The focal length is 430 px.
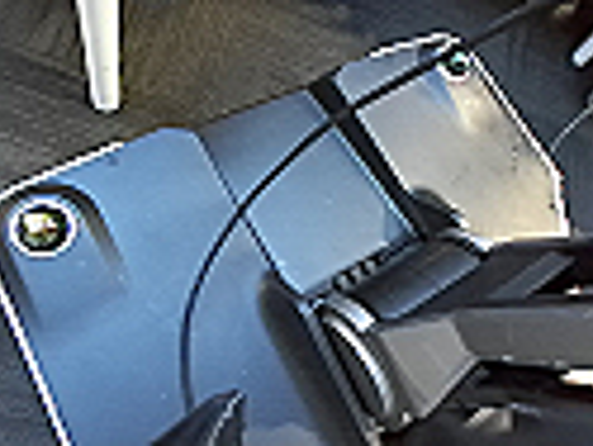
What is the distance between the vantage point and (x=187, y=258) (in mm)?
422

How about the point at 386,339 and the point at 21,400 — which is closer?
the point at 386,339

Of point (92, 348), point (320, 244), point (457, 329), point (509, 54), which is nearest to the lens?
point (457, 329)

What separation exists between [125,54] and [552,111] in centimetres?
99.0

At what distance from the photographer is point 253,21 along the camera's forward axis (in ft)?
2.748

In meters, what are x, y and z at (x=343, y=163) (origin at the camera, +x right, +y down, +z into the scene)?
(0.060, -0.075, 0.544)

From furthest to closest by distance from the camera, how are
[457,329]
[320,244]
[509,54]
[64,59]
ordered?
[509,54] → [64,59] → [320,244] → [457,329]

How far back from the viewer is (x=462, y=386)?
0.317m

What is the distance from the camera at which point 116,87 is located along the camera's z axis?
26.36 inches

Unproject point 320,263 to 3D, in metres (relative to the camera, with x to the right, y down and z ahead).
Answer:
(0.027, 0.046, 0.482)

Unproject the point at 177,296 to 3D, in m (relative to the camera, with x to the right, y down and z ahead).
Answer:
(-0.115, 0.071, 0.409)

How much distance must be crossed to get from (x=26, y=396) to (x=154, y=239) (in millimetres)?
354

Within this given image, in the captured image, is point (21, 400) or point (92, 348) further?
point (21, 400)

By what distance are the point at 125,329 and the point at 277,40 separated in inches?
25.97

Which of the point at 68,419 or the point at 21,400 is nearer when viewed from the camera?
the point at 68,419

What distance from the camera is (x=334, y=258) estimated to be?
0.487m

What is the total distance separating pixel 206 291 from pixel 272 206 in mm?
134

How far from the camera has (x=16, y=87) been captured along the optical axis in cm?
66.5

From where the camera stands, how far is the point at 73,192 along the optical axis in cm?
41.2

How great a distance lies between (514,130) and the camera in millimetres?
596

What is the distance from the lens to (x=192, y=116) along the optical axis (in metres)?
0.751

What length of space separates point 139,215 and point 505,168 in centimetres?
46.4

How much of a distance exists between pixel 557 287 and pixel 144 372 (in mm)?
348
